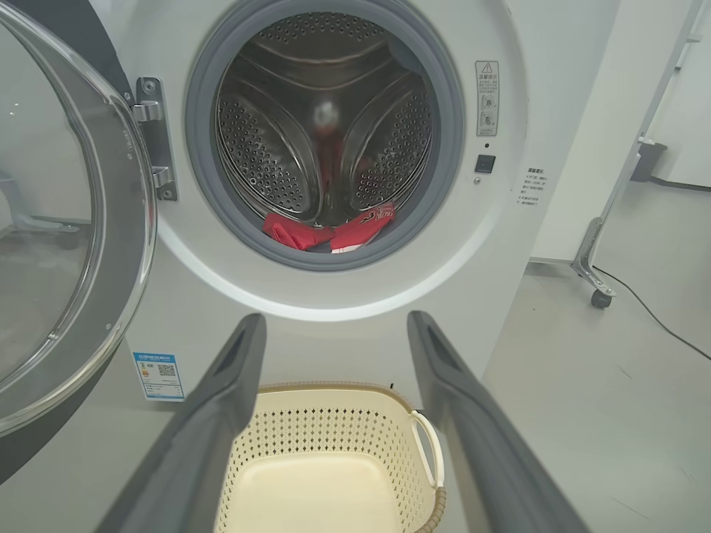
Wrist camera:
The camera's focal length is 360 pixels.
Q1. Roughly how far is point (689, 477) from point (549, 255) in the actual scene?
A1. about 0.679 meters

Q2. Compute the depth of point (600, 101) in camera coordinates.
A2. about 0.971 meters

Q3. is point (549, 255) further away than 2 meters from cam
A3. no

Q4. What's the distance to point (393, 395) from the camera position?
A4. about 0.479 meters

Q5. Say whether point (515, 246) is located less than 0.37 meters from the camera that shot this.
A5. no

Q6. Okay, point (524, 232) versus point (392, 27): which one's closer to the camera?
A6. point (392, 27)

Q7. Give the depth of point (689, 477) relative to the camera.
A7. about 0.749 meters

